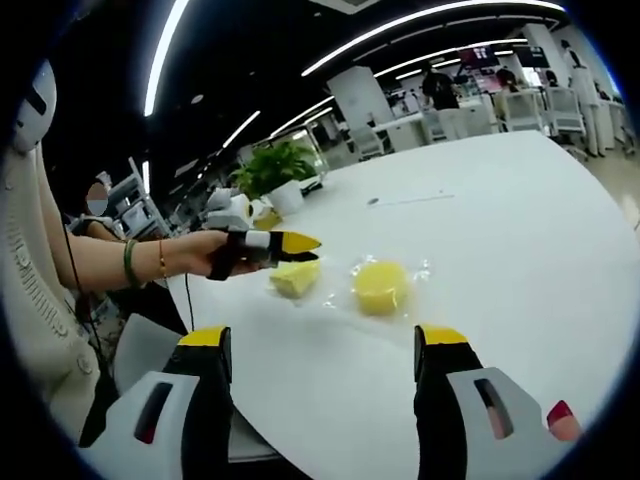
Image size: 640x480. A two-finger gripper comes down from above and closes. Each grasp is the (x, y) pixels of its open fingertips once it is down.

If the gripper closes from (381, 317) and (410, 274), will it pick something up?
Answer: Yes

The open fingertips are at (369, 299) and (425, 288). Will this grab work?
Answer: No

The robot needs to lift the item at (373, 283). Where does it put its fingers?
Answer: [[355, 303], [411, 277]]

